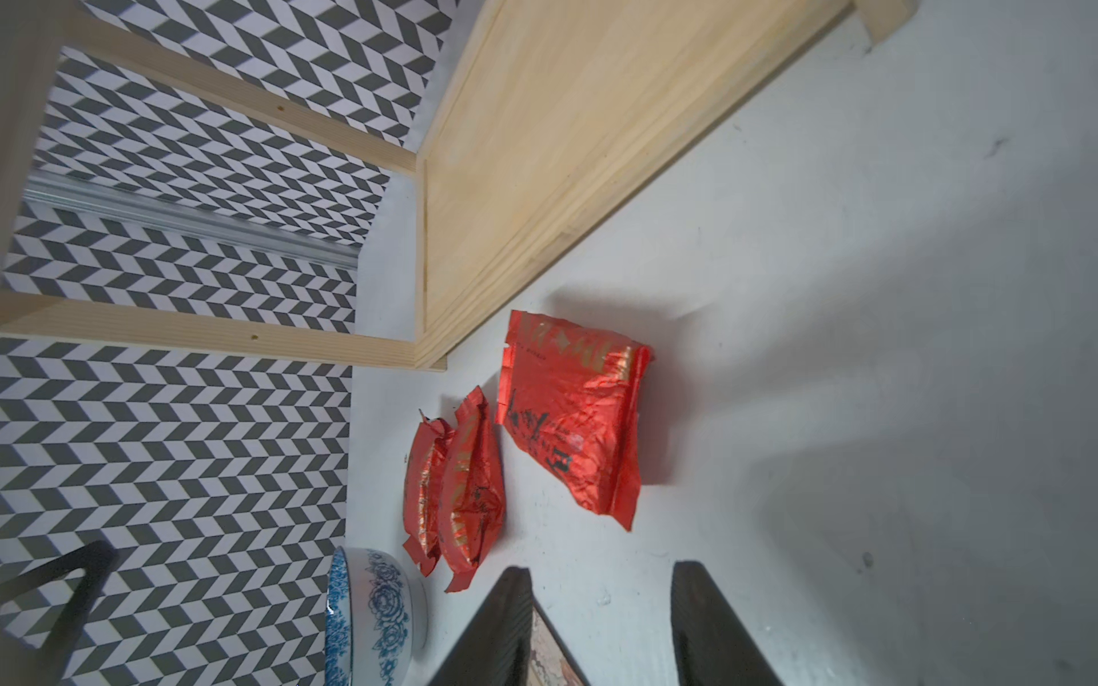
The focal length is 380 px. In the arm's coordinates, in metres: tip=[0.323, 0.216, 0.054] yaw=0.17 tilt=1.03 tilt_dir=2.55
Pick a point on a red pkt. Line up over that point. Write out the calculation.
Red pkt: pixel (573, 370)
Spot straight below the gripper: (678, 544)
Gap right in the picture ≈ -0.022 m
Gap up in the picture ≈ 0.051 m
Picture right, in the arm's axes = (cos(yaw), sin(yaw)) = (cos(0.17), sin(0.17)) = (0.986, 0.169)
Picture up, in the arm's axes = (-sin(yaw), cos(yaw)) = (-0.169, 0.986)
Move = gap right × picture right + gap up × picture up = -0.022 × (0.986, 0.169) + 0.051 × (-0.169, 0.986) = (-0.030, 0.047) m
Goal = tip + move = (0.323, 0.216) + (-0.030, 0.047) = (0.293, 0.263) m
Length of the move = √((-0.030)² + 0.047²) = 0.056 m
Lined up before the move (within 0.02 m)? 0.056 ≥ 0.02, so no
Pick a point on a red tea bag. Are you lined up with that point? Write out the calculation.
Red tea bag: pixel (432, 439)
Spot straight below the gripper: (678, 544)
Gap right in the picture ≈ -0.172 m
Gap up in the picture ≈ 0.025 m
Picture right, in the arm's axes = (cos(yaw), sin(yaw)) = (cos(0.17), sin(0.17)) = (0.986, 0.169)
Picture up, in the arm's axes = (-sin(yaw), cos(yaw)) = (-0.169, 0.986)
Move = gap right × picture right + gap up × picture up = -0.172 × (0.986, 0.169) + 0.025 × (-0.169, 0.986) = (-0.174, -0.004) m
Goal = tip + move = (0.323, 0.216) + (-0.174, -0.004) = (0.149, 0.212) m
Length of the move = √((-0.174)² + (-0.004)²) = 0.174 m
Lined up (within 0.02 m)? 0.174 ≥ 0.02, so no
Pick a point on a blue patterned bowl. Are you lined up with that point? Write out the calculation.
Blue patterned bowl: pixel (375, 622)
Spot straight below the gripper: (678, 544)
Gap right in the picture ≈ -0.213 m
Gap up in the picture ≈ -0.084 m
Picture right, in the arm's axes = (cos(yaw), sin(yaw)) = (cos(0.17), sin(0.17)) = (0.986, 0.169)
Picture up, in the arm's axes = (-sin(yaw), cos(yaw)) = (-0.169, 0.986)
Move = gap right × picture right + gap up × picture up = -0.213 × (0.986, 0.169) + (-0.084) × (-0.169, 0.986) = (-0.196, -0.119) m
Goal = tip + move = (0.323, 0.216) + (-0.196, -0.119) = (0.127, 0.097) m
Length of the move = √((-0.196)² + (-0.119)²) = 0.229 m
Lined up (within 0.02 m)? 0.229 ≥ 0.02, so no
